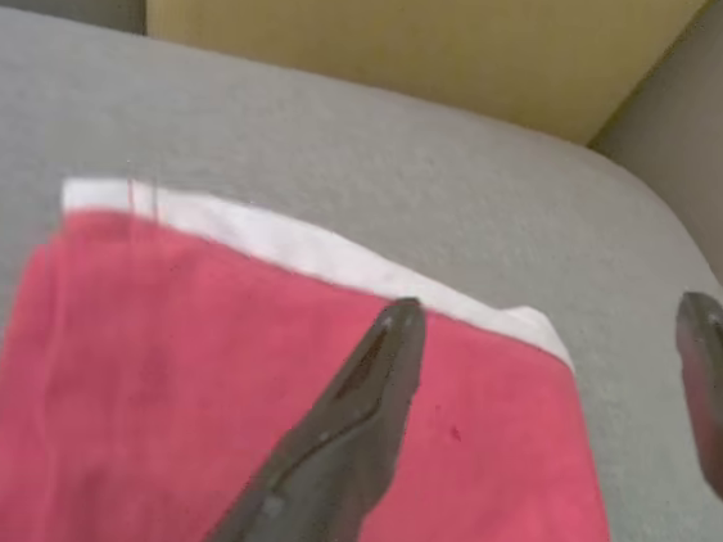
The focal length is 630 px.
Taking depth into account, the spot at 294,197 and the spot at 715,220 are 11.3 in apart.
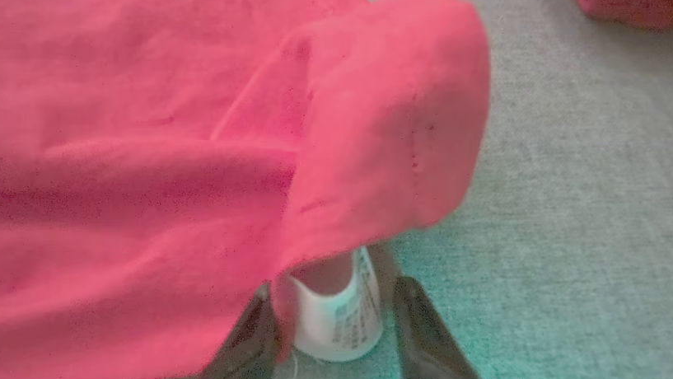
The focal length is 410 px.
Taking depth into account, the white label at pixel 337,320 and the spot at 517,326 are 1.8 in apart.
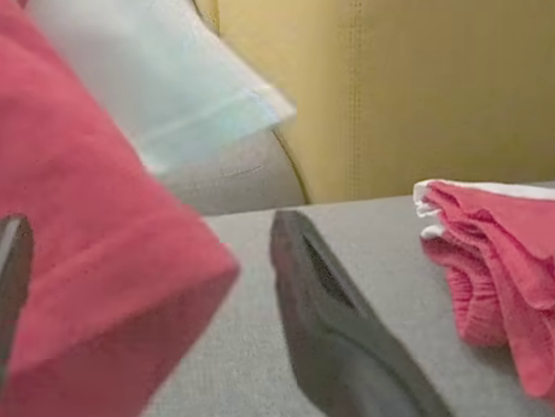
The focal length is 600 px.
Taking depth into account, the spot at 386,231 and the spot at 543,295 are 6.5 in apart.
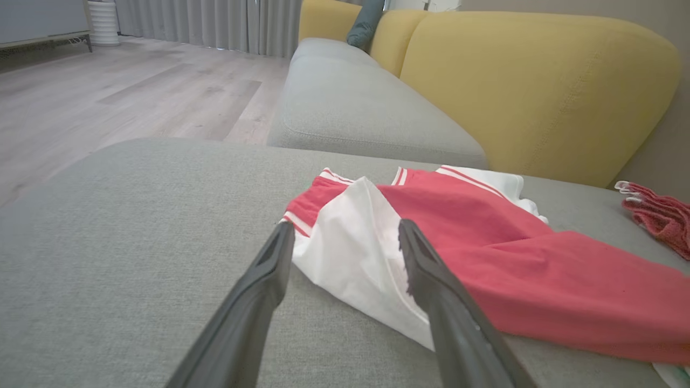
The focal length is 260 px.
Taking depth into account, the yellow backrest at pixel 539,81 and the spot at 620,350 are 24.7 in apart.
